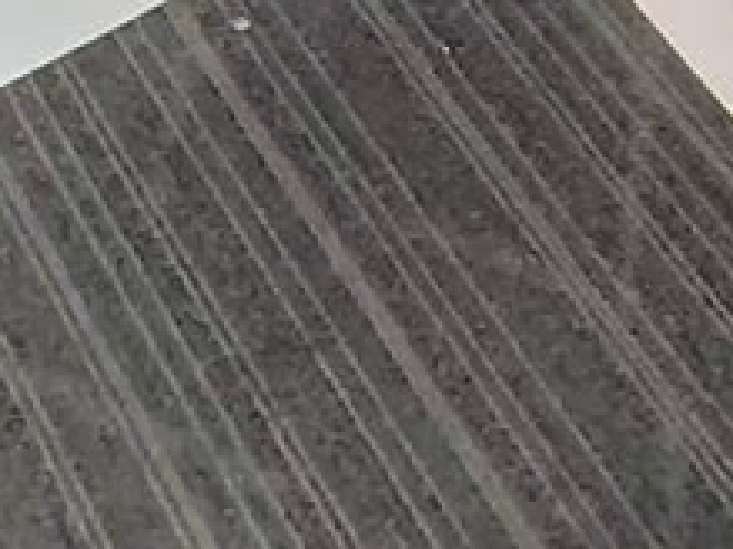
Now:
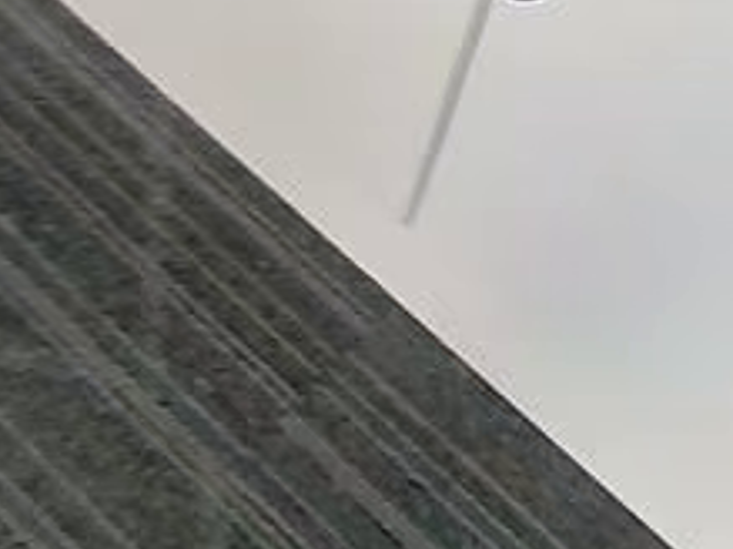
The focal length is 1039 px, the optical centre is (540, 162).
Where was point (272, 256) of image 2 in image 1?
out of view
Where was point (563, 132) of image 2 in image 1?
out of view
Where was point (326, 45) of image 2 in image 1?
out of view
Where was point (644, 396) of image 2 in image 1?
out of view
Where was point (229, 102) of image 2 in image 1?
[720, 46]
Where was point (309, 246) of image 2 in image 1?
out of view
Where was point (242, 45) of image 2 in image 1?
out of view
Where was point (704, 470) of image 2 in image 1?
out of view
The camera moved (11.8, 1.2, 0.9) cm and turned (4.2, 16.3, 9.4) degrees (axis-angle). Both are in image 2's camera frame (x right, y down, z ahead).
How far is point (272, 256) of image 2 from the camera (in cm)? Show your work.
Match in image 1: out of view, so can't triangulate
Depth by eye ≈ 66.3 cm
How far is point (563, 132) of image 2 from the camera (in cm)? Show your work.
Match in image 1: out of view, so can't triangulate
Depth by eye ≈ 47.0 cm
